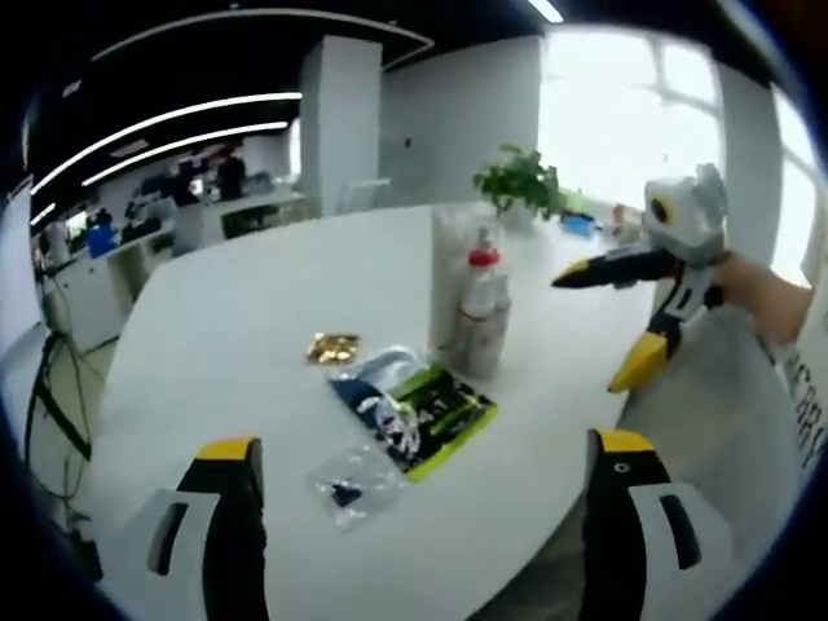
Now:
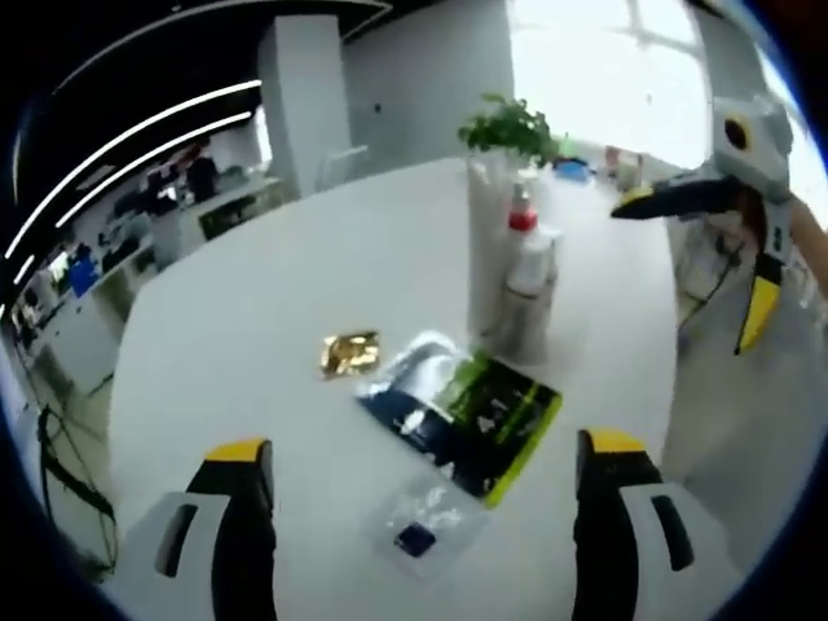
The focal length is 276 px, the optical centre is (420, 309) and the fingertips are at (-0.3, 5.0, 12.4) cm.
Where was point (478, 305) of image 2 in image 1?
[436, 323]
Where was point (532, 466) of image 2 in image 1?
[457, 457]
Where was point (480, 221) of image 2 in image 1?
[440, 254]
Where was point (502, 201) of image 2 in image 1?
[464, 240]
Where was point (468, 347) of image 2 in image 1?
[427, 357]
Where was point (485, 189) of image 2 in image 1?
[447, 228]
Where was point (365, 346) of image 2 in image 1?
[345, 345]
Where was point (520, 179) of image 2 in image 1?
[486, 224]
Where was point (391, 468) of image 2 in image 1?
[342, 438]
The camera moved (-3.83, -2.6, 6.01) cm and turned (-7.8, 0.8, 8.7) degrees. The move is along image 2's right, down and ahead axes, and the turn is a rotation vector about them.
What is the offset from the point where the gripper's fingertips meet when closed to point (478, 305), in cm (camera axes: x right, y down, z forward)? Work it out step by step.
In image 1: (436, 323)
Lens distortion: small
Without the rotation = (436, 323) rotated by (7.8, -0.8, -8.7) degrees = (431, 283)
Disparity in x = 431 - 478 = -47 px
Pixels from centre = 431 - 420 = 11 px
Depth = (focal length · move right - pixels from centre · move ahead) / disparity = (276 · (-3.83) - 11 · 6.01) / (-47) = (-1057.08 - 66.11) / (-47) = -1123.19 / (-47) = 23.9 cm
Right of the camera = (x - centre x) · depth / focal length = (478 - 420) · 23.9 / 276 = 5.0 cm
Down from the camera = (y - centre y) · depth / focal length = (305 - 309) · 23.9 / 276 = -0.3 cm
Offset = (right, down, depth) - fingertips = (5.0, -0.3, 23.9) - (-0.3, 5.0, 12.4) = (5.3, -5.3, 11.5) cm
Between the fingers? no
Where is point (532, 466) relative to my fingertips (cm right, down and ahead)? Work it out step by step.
In image 1: (457, 457)
Lens distortion: too large to triangulate
Estimated depth ≈ 17.4 cm
Right of the camera ≈ 8.6 cm
Down from the camera ≈ 12.0 cm
Offset = (right, down, depth) - fingertips = (8.6, 12.0, 17.4) - (-0.3, 5.0, 12.4) = (8.9, 7.0, 5.0) cm
Between the fingers? no
